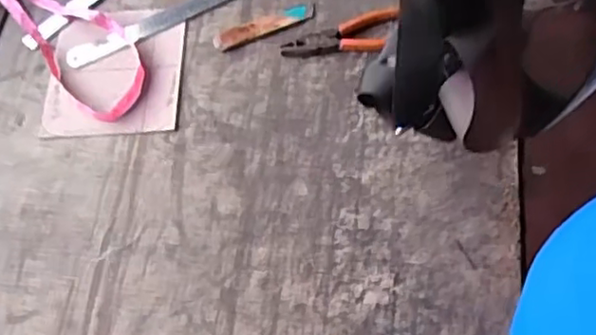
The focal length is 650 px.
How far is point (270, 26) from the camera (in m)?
0.800
